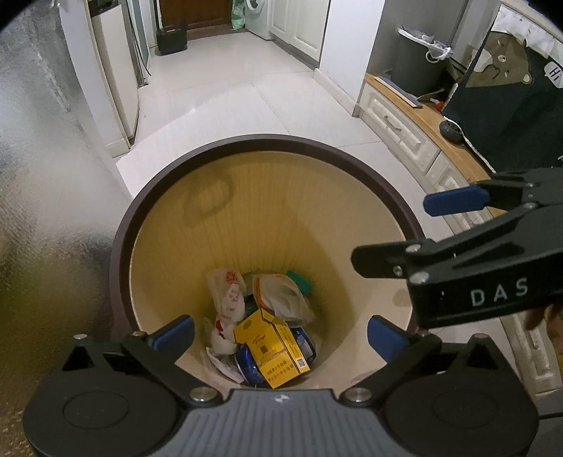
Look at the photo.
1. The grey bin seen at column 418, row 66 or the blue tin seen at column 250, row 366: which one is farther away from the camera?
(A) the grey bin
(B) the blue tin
(A)
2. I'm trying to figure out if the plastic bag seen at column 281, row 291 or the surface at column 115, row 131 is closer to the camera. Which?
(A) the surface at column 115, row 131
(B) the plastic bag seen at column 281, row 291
(B)
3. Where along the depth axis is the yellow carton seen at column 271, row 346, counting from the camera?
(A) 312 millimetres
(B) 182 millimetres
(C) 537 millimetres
(A)
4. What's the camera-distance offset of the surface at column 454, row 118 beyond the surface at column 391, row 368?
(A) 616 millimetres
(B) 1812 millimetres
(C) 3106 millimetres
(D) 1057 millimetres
(A)
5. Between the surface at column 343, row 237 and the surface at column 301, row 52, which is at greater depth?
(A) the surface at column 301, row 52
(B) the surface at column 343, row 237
(A)
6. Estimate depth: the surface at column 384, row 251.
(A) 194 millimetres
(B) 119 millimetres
(B)
